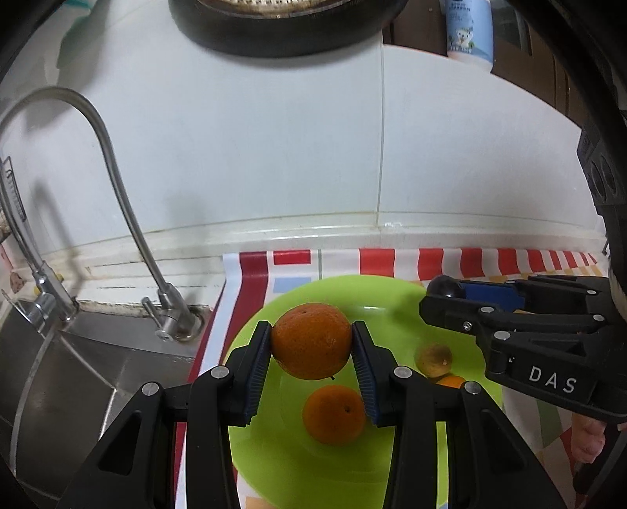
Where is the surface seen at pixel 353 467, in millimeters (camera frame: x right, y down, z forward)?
(28, 131, 114)

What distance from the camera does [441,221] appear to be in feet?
0.859

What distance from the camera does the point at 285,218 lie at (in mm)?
263

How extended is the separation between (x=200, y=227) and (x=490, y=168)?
0.362 metres

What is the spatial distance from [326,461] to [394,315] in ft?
0.456

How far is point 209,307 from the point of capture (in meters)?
0.247

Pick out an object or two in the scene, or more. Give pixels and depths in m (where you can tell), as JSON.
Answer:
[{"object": "lime-green plate", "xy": [396, 305], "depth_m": 0.213}, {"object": "curved tap", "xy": [118, 180], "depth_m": 0.128}, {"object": "steel sink", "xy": [71, 376]}]

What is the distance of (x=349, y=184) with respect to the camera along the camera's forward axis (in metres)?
0.238

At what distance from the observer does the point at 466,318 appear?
10.1 centimetres

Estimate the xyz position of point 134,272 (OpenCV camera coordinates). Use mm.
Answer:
(-257, 10, 282)

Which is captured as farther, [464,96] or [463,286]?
[464,96]

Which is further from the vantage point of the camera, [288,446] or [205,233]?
[205,233]

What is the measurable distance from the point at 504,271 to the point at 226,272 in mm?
368

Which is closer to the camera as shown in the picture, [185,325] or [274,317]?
[274,317]

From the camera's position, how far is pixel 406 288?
0.722ft

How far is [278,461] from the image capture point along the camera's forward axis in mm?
114

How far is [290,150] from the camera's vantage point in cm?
21.5

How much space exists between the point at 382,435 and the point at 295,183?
0.237m
